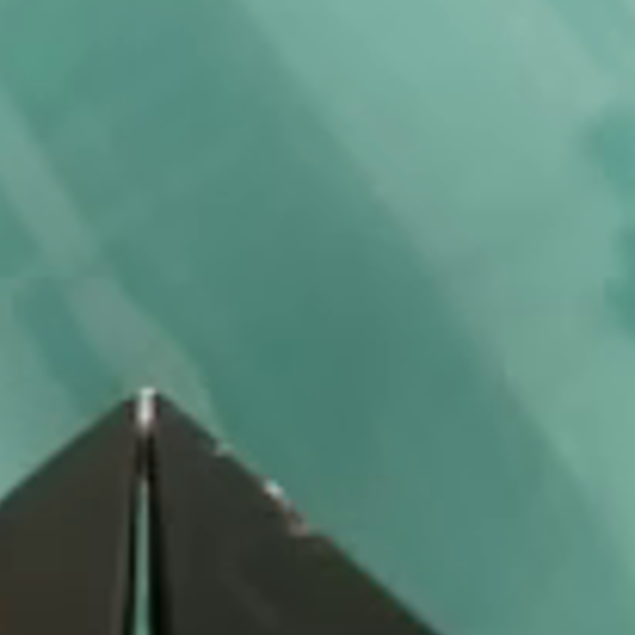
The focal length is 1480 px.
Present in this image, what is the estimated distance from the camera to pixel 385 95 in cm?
44.8

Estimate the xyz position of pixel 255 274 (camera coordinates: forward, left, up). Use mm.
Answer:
(437, 18, 13)

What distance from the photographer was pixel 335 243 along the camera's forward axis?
0.439 m

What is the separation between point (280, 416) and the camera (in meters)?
0.429

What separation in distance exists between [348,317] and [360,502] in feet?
0.173

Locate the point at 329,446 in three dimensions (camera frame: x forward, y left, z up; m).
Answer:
(0.427, -0.003, -0.037)

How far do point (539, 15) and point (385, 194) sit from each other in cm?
7.4

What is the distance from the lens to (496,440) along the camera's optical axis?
1.404ft

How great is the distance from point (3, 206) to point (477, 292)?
5.70 inches

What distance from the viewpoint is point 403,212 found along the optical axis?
0.440m

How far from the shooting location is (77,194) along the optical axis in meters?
0.445

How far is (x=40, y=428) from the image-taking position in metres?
0.432

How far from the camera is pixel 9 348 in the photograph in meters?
0.439

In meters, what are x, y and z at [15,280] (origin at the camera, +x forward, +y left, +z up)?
(0.442, 0.091, 0.011)

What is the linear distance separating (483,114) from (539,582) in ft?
0.446

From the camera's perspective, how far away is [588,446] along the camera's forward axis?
429 millimetres

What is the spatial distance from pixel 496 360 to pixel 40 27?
174 mm

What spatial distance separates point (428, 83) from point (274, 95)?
1.83 inches
